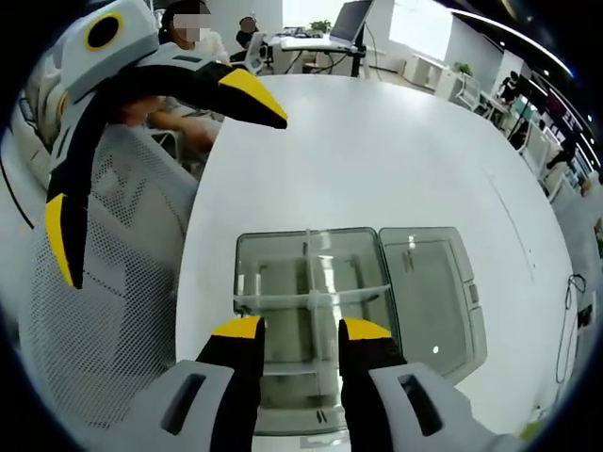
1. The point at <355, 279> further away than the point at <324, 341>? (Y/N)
Y
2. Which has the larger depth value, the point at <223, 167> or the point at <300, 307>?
Between the point at <223, 167> and the point at <300, 307>, the one lying at greater depth is the point at <223, 167>.
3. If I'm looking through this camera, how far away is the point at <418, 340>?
The distance from the camera to the point at <418, 340> comes out to 13.1 cm.
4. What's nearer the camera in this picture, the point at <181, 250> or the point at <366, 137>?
Between the point at <181, 250> and the point at <366, 137>, the lens is nearest to the point at <181, 250>.
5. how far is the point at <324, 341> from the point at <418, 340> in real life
Measured point to point, the point at <418, 340> and the point at <324, 341> are 8.5 cm apart.
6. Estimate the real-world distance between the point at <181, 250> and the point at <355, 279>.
Measured in 3D, the distance from the point at <181, 250> to the point at <355, 279> is 21.5 cm.
